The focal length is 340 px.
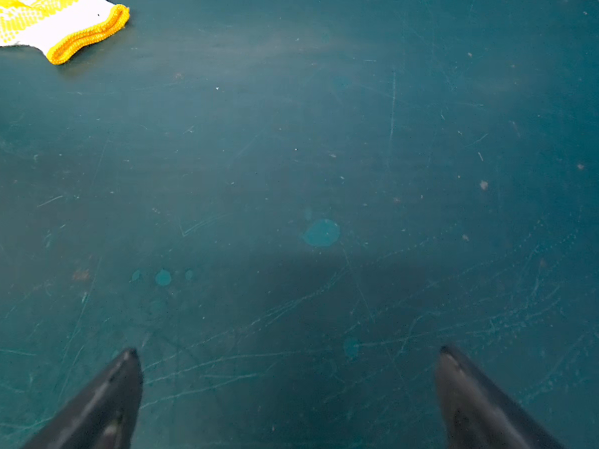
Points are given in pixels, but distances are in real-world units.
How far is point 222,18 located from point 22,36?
0.580 ft

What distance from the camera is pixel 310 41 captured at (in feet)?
0.885

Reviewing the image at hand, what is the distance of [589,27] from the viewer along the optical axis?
0.278 meters

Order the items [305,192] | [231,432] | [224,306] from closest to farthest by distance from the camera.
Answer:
[231,432], [224,306], [305,192]

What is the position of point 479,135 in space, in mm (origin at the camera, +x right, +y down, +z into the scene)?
(116, -55, 222)

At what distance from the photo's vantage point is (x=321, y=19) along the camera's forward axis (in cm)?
28.4

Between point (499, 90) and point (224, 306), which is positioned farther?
point (499, 90)

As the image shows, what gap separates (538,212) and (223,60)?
235 millimetres

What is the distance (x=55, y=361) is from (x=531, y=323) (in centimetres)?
22.4

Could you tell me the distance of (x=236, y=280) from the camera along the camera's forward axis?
177 mm

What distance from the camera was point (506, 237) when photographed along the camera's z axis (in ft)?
0.623

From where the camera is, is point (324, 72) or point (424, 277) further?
point (324, 72)

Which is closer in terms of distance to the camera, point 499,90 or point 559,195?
point 559,195

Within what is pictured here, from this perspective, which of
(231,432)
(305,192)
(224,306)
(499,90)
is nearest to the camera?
(231,432)

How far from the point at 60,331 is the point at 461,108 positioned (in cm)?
27.1

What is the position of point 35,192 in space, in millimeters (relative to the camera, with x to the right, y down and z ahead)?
(-166, -19, 199)

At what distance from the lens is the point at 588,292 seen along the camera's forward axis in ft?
0.581

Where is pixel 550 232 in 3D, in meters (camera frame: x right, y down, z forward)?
(0.135, 0.003, 0.191)

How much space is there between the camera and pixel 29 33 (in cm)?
26.8

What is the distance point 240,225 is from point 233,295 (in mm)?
38

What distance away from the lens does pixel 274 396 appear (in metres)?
0.154

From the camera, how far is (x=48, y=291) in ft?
0.564

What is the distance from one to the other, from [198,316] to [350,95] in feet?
0.564
